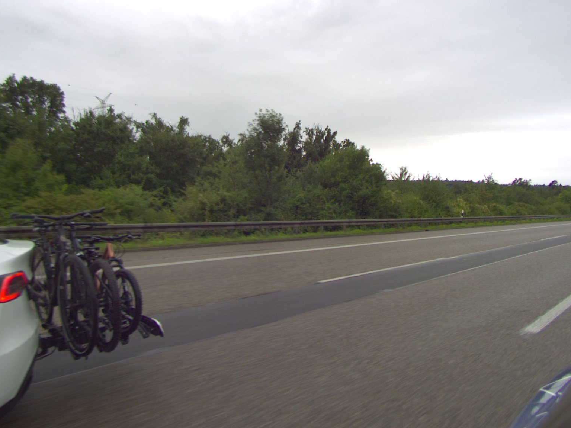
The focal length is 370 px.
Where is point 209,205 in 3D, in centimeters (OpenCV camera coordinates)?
(-399, -42, 1917)

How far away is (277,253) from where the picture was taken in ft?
38.7

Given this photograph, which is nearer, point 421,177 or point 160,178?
point 421,177

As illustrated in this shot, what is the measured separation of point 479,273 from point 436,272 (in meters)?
1.04

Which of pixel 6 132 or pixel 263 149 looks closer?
pixel 263 149

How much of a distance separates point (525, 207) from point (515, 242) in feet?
172

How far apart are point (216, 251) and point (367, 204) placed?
17123 mm

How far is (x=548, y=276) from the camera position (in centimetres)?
877

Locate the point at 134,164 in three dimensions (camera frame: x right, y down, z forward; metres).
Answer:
(-16.10, -5.01, 37.94)

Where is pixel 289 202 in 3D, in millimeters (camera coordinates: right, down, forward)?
(244, -769, 25200)

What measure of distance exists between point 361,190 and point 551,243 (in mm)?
11284

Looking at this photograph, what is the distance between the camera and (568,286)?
765cm

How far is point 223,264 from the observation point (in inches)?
370

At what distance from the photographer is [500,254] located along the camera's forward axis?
12.8 m

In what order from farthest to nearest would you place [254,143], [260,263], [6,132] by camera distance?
[6,132]
[254,143]
[260,263]

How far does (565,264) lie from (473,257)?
216cm

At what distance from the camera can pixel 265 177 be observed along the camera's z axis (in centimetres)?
2250

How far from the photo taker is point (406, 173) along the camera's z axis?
1590 inches

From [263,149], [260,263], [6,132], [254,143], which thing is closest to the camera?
[260,263]

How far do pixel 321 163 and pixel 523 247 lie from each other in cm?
1484

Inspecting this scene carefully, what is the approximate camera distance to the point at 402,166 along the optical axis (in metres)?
40.9

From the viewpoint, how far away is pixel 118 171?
38717 mm

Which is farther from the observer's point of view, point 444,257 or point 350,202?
point 350,202
